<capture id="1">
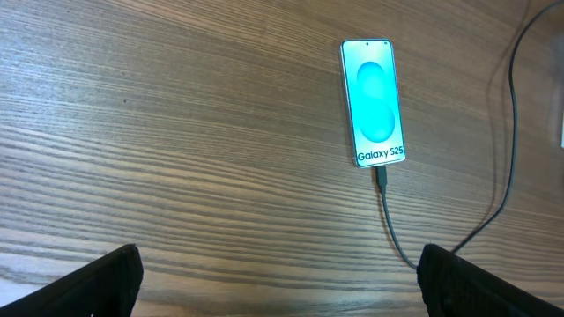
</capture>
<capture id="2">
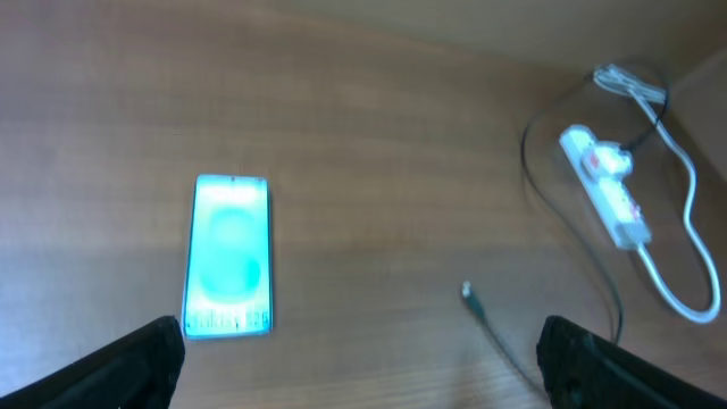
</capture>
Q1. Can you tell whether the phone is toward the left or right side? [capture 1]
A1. Right.

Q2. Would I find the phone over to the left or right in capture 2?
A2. Left.

